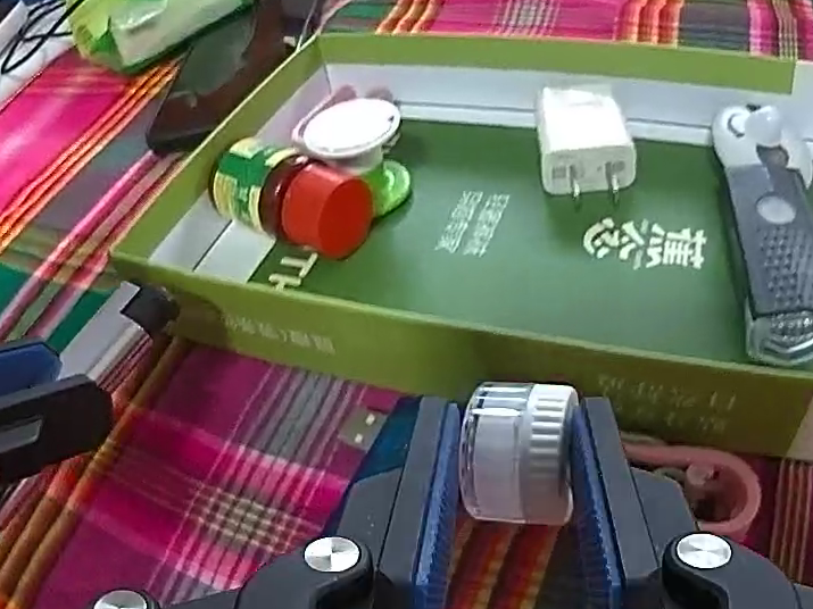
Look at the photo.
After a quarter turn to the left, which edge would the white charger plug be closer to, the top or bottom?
top
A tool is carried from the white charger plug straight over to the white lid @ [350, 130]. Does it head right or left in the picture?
left
